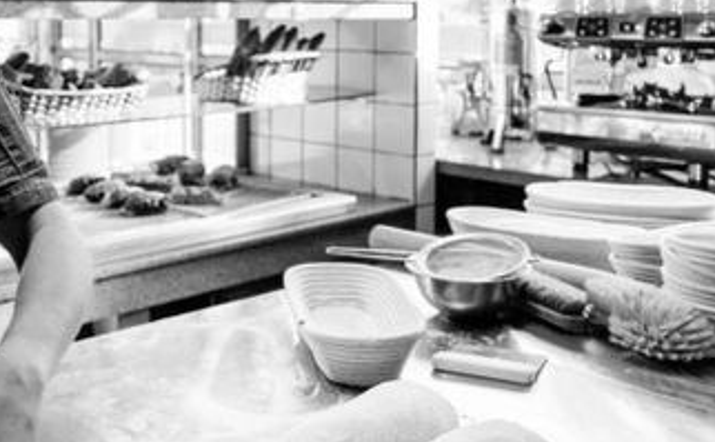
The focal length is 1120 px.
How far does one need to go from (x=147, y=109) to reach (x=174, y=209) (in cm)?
33

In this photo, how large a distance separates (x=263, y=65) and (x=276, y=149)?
29.2 inches

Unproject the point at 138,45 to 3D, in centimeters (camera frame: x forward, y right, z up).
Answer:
(567, -111, 90)

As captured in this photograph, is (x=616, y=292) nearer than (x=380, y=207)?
Yes

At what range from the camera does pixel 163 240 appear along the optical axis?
9.80 feet

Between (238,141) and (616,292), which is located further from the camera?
(238,141)

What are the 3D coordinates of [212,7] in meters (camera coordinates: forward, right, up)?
(2.97, -0.39, 0.56)

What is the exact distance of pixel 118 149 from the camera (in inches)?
169

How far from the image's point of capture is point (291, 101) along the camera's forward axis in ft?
11.6

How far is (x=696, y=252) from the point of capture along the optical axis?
166cm

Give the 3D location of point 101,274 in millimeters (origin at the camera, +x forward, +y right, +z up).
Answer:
(2821, -657, -136)

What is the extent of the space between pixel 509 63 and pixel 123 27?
7.92 ft

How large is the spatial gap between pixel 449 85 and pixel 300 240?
1.40 m

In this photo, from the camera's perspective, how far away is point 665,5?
3273mm

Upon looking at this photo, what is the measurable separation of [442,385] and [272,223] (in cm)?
181

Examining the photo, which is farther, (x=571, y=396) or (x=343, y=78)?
(x=343, y=78)

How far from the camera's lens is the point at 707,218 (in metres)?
2.12

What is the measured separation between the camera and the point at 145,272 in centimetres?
293

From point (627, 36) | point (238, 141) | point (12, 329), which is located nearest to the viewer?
point (12, 329)

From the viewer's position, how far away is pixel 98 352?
65.1 inches

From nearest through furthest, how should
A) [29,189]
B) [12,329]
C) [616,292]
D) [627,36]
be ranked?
[12,329] → [29,189] → [616,292] → [627,36]

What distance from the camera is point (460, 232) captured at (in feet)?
6.79

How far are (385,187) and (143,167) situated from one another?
83 centimetres
